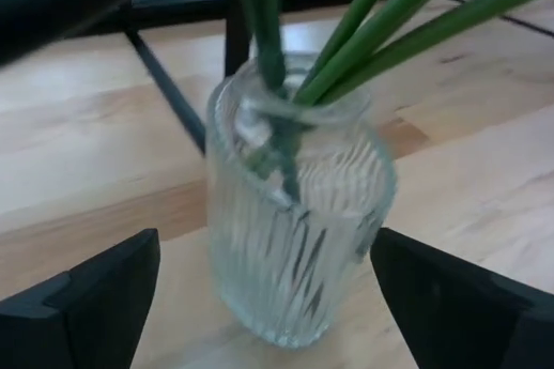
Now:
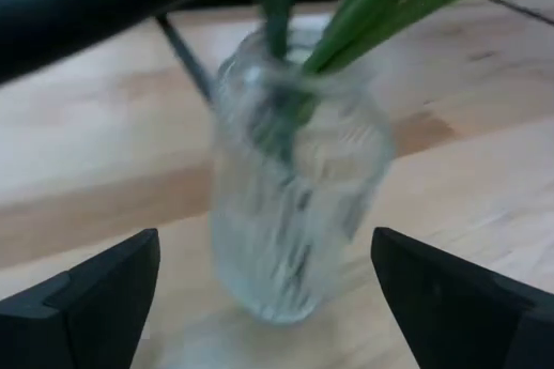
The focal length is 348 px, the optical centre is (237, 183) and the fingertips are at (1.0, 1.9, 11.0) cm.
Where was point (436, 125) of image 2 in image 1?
[410, 130]
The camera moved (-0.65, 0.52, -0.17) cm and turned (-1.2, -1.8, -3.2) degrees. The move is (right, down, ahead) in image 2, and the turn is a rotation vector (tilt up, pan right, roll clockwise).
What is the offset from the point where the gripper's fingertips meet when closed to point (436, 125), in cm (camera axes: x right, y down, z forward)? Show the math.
Same point in image 1: (410, 130)
Lens distortion: small
Without the rotation = (410, 130) rotated by (1.2, 1.8, 3.2) degrees = (427, 132)
Shift in x = 427 - 436 = -9 px, too small to triangulate
Depth: about 22.2 cm
Right of the camera: about 12.9 cm
Down from the camera: about -3.8 cm
Offset = (right, down, depth) - fingertips = (12.9, -3.8, 22.2) - (1.0, 1.9, 11.0) = (11.9, -5.7, 11.2) cm
If I closed now, would that point be between the fingertips? no
